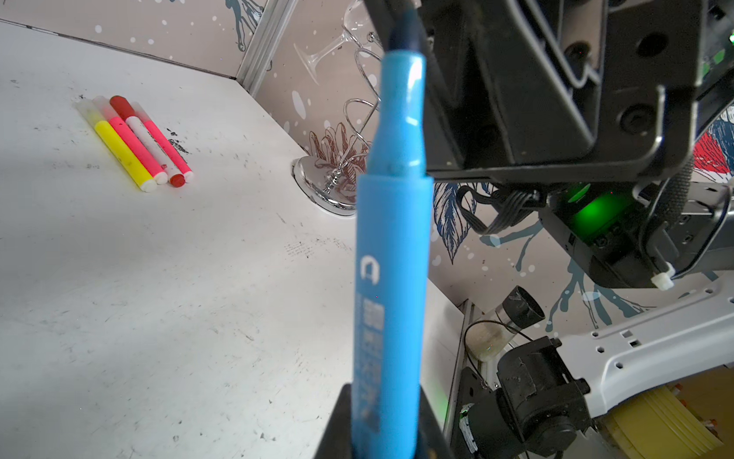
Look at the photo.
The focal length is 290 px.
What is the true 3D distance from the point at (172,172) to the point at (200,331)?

About 7.5 in apart.

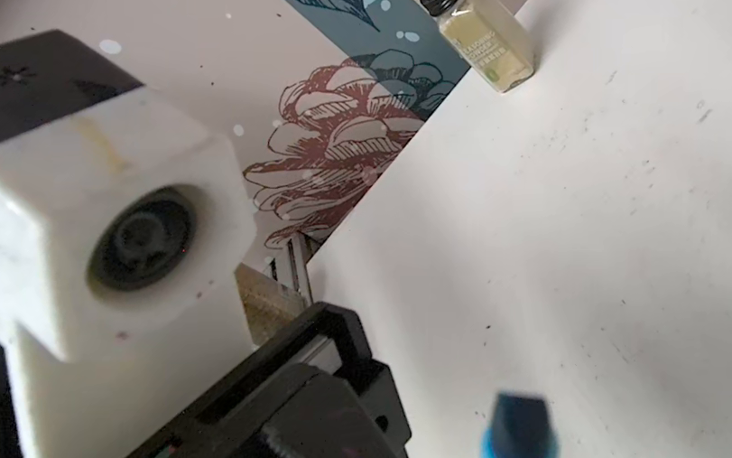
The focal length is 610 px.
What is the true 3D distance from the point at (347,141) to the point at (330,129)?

About 0.9 in apart.

